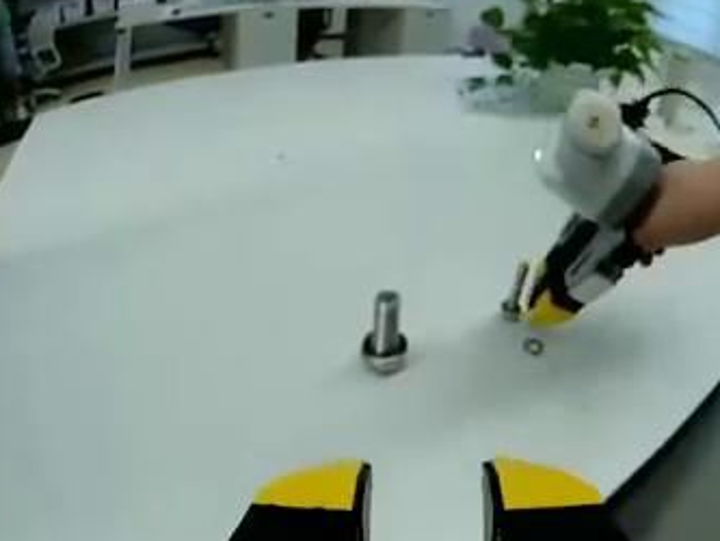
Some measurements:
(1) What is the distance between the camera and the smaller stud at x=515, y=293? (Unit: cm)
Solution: 40.0
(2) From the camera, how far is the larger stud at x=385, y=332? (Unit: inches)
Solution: 13.2
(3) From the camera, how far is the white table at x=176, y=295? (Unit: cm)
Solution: 41.9
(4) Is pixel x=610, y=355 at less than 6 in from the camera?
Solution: no
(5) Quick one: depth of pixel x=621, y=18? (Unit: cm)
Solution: 76.0
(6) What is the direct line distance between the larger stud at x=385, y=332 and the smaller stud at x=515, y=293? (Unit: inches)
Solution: 5.5
